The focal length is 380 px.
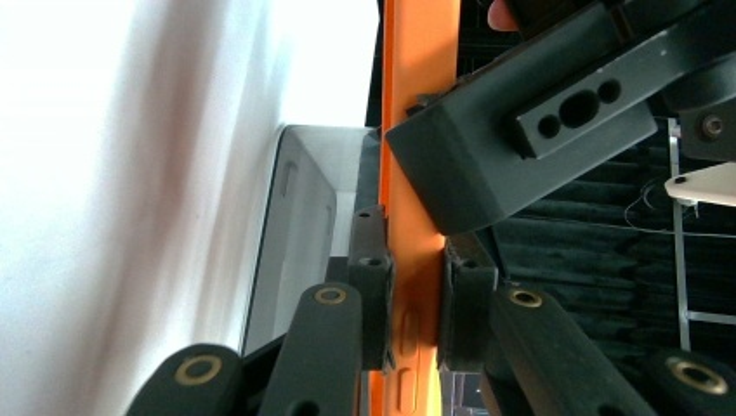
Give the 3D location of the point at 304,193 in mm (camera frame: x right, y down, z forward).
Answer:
(-43, -10, 260)

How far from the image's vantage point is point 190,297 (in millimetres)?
135

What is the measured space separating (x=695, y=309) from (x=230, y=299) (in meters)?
2.27

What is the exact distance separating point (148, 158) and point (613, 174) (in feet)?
7.12

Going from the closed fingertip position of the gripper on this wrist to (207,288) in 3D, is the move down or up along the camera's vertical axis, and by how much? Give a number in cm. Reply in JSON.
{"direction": "down", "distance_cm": 2.5}

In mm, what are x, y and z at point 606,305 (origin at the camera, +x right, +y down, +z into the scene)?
(1137, 468, 1783)

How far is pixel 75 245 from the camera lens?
0.09m

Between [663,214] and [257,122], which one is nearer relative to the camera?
[257,122]

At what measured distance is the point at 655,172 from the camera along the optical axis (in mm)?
1831

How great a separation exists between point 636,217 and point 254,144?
2.13m

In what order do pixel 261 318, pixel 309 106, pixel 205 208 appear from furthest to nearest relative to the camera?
pixel 309 106, pixel 261 318, pixel 205 208

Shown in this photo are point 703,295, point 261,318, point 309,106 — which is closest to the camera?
point 261,318

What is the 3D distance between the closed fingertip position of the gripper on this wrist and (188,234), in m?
0.07

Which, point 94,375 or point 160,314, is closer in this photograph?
point 94,375

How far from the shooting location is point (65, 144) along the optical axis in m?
0.08

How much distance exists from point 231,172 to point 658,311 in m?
2.20

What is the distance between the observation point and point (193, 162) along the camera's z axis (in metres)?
0.13

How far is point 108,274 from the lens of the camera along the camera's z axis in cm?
9.8

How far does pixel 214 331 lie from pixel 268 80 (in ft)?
0.39

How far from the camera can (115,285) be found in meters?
0.10

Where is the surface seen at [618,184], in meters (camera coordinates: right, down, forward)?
(1.236, -0.114, 1.845)

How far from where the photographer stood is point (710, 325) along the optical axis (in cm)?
172.4

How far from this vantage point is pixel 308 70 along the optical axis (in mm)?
244

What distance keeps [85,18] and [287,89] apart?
0.431ft

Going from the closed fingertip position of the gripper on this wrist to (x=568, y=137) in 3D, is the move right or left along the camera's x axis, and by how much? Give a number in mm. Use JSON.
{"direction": "right", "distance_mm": 20}

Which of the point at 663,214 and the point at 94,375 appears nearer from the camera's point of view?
the point at 94,375

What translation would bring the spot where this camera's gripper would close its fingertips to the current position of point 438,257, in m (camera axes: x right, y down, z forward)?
(0.005, 0.003, -0.041)
